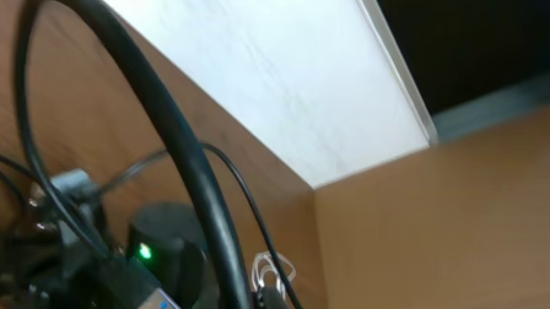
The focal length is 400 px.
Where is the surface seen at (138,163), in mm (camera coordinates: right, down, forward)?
(-205, 14, 582)

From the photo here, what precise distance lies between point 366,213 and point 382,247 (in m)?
0.103

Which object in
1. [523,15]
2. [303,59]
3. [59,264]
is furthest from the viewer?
[523,15]

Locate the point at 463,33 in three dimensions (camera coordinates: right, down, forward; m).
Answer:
(0.434, -0.280, 0.969)

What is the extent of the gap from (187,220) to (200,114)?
0.543m

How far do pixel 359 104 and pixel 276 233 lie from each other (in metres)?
0.355

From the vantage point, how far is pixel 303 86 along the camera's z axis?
2.899 ft

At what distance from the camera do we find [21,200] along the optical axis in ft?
1.364

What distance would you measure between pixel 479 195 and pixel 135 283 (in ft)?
3.008

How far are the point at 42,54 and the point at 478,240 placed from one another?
941 mm

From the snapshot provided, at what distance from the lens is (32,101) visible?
0.473 metres

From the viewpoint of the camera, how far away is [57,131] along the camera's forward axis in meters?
0.491

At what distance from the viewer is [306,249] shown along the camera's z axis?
3.415 ft

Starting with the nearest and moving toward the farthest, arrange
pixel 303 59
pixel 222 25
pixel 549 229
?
pixel 222 25 < pixel 303 59 < pixel 549 229

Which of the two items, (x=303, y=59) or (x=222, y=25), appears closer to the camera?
(x=222, y=25)

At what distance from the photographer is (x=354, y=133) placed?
1.035m

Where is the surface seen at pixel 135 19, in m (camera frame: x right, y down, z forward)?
(-0.249, -0.241, 0.697)

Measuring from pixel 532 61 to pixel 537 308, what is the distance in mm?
591

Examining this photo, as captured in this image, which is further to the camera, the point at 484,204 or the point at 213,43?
the point at 484,204

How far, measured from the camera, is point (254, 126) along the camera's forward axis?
3.195 ft

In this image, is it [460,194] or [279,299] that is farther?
[460,194]

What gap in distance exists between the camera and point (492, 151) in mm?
1012

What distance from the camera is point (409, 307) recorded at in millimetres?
947
